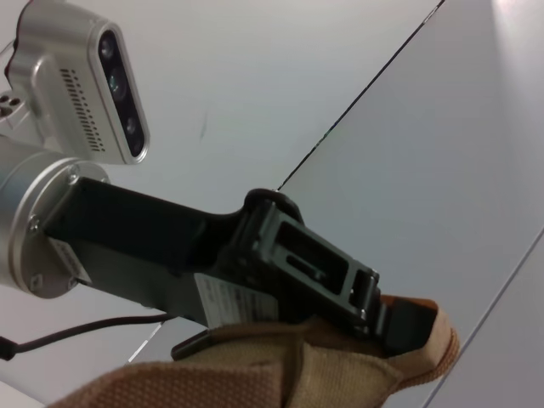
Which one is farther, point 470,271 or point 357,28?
point 357,28

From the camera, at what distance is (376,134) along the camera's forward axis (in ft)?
2.54

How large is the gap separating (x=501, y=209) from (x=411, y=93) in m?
0.28

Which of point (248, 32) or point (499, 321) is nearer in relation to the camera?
point (499, 321)

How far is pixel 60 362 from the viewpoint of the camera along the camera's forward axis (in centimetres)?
63.3

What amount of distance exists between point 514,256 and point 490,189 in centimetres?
9.8

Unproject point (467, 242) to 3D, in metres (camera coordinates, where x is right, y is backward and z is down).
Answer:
(0.213, -0.580, 0.042)

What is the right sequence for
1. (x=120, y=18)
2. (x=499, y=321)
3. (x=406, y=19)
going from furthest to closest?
(x=406, y=19) > (x=120, y=18) > (x=499, y=321)

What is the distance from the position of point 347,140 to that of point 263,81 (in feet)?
0.52

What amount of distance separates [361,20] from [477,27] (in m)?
0.18

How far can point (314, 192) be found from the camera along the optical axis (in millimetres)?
758

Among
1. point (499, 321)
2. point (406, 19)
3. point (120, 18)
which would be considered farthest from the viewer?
point (406, 19)

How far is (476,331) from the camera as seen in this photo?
1.688 ft

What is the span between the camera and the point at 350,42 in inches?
33.20

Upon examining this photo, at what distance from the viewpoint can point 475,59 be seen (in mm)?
772

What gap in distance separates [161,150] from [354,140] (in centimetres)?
28.9

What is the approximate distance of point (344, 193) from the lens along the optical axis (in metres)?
0.73

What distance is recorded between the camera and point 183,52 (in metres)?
0.73

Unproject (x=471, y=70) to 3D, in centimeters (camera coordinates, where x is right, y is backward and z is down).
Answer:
(28.3, -76.0, -19.6)

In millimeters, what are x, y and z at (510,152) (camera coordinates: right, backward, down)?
(282, -630, -64)

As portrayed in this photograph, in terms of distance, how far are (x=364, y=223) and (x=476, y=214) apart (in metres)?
0.14

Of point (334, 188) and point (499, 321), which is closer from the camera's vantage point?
point (499, 321)

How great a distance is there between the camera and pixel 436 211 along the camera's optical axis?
629 mm
